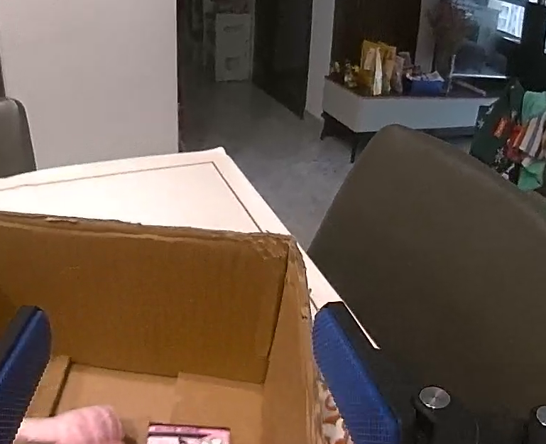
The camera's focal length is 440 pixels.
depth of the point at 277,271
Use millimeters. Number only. 261
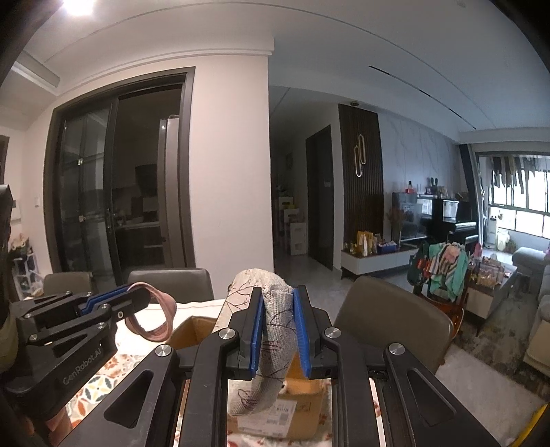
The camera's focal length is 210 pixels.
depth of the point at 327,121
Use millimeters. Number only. 2636
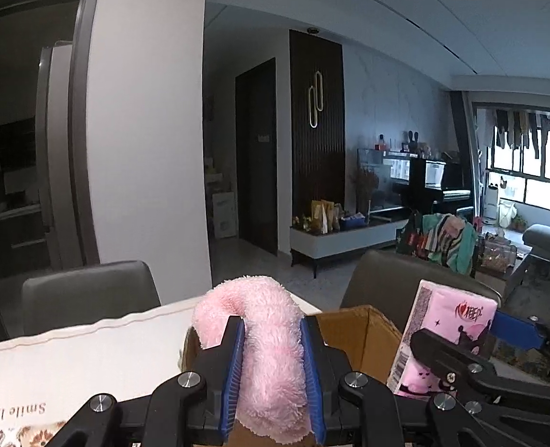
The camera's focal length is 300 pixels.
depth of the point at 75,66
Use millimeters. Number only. 1008
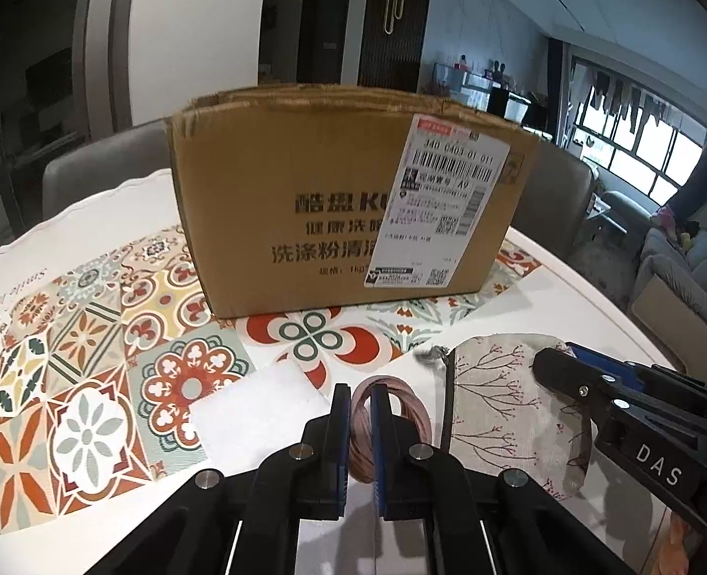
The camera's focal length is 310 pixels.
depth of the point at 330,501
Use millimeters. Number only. 60
